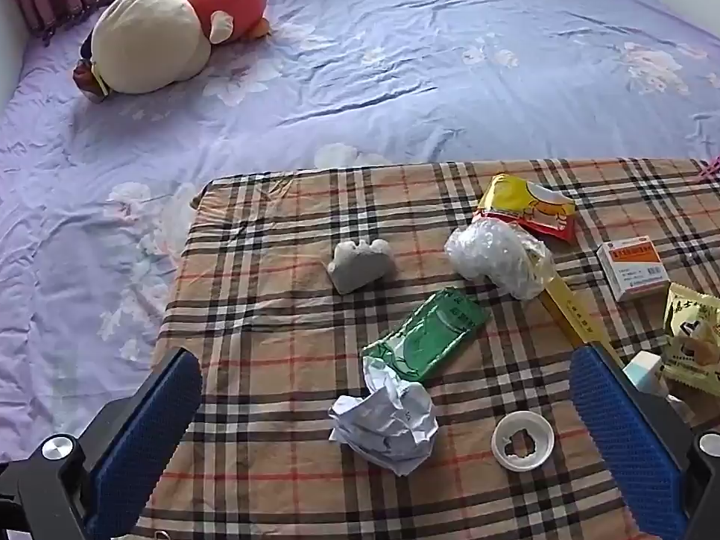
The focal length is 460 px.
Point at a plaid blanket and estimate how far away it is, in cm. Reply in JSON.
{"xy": [278, 522], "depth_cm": 23.2}
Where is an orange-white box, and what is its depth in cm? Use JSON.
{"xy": [634, 272], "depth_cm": 32.5}
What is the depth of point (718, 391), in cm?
24.0
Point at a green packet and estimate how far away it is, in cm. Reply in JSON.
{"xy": [448, 316], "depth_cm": 32.1}
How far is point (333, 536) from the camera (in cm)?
22.6
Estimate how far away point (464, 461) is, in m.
0.256
